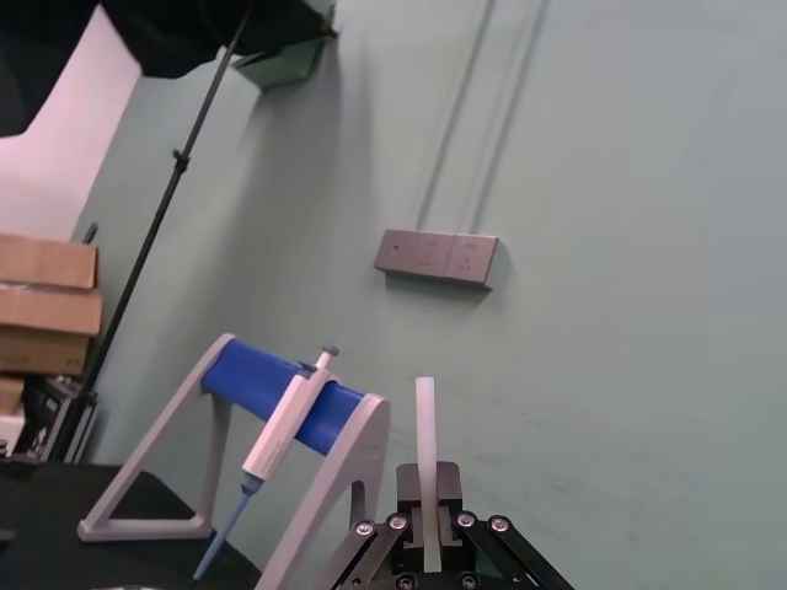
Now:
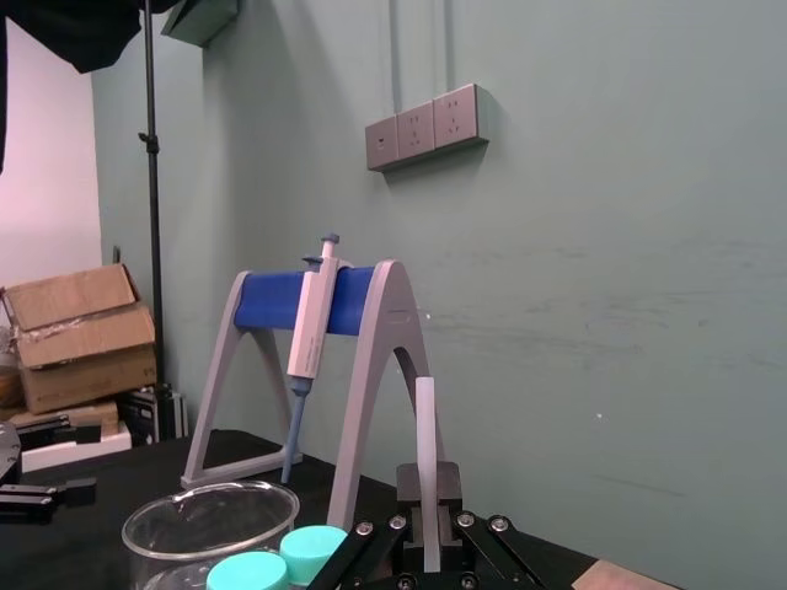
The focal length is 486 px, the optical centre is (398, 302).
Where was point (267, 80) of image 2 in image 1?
[310, 146]
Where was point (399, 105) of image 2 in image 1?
[422, 223]
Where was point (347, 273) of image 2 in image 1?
[333, 388]
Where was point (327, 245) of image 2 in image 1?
[325, 355]
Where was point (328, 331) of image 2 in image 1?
[297, 437]
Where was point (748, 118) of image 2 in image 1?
[716, 369]
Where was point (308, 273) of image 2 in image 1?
[298, 377]
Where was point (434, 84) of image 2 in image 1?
[460, 221]
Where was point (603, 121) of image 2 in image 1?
[596, 317]
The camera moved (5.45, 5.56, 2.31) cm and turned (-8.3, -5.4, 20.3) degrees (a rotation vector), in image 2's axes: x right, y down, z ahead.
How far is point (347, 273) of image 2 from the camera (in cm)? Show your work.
In image 1: (333, 388)
Lens distortion: small
With the camera's turn undone = (333, 388) rotated by (8.3, 5.4, -20.3) degrees = (400, 327)
Parallax in y = 327 - 273 = 54 px
Pixels from centre = 327 - 302 = 25 px
Depth = (focal length * move down - pixels from centre * move ahead) / parallax = (486 * 5.56 - 25 * 2.31) / 54 = (2702.16 - 57.75) / 54 = 2644.41 / 54 = 49.0 cm
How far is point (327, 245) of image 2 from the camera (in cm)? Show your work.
In image 1: (325, 355)
Lens distortion: small
With the camera's turn undone = (325, 355) rotated by (8.3, 5.4, -20.3) degrees = (381, 299)
Parallax in x = 381 - 327 = 54 px
Pixels from centre = 381 - 398 = -17 px
Depth = (focal length * move right - pixels from centre * move ahead) / parallax = (486 * 5.45 - (-17) * 2.31) / 54 = (2648.7 - (-39.27)) / 54 = 2687.97 / 54 = 49.8 cm
